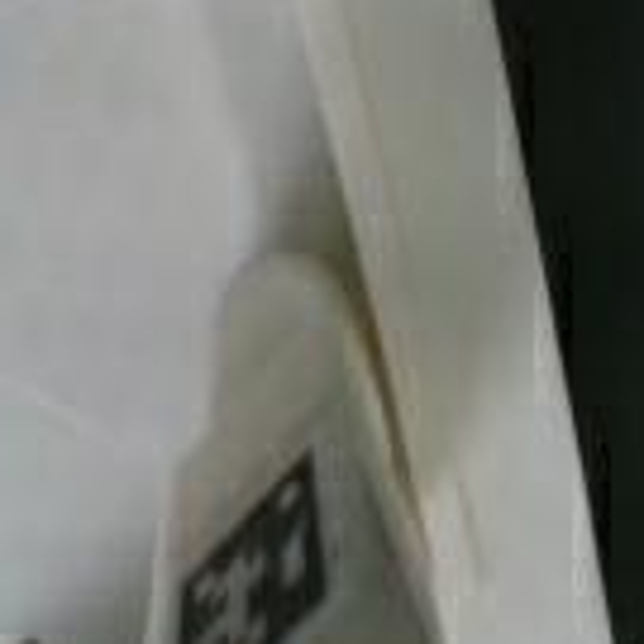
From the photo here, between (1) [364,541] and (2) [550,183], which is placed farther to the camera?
(2) [550,183]

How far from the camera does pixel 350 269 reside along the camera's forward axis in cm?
14.8

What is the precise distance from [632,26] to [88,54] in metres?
0.104

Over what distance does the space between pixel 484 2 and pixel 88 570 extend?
0.100 metres

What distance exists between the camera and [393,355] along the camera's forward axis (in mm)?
126

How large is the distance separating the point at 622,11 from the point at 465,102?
0.048 meters

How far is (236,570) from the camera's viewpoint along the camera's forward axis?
9.2cm

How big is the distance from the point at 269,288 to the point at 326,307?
0.037ft

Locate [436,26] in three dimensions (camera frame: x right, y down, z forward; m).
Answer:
(0.018, -0.026, 0.117)

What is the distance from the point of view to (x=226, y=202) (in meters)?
0.144

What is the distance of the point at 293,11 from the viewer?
0.140m

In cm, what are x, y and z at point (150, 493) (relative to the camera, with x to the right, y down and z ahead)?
(-3.5, 2.0, 15.3)

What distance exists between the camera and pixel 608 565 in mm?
170

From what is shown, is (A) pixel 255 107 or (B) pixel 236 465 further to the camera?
(A) pixel 255 107

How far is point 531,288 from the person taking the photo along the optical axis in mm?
126

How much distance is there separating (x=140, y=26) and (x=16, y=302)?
0.126ft

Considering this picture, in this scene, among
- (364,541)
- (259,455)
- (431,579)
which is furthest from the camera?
(431,579)

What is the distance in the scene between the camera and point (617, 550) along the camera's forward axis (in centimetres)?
16.9

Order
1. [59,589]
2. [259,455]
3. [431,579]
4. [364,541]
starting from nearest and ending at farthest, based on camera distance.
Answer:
[364,541]
[259,455]
[431,579]
[59,589]

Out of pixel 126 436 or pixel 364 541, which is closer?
pixel 364 541

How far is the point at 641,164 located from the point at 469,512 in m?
0.057

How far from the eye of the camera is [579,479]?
134 mm

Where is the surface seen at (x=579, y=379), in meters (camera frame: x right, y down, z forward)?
(0.055, 0.007, 0.161)
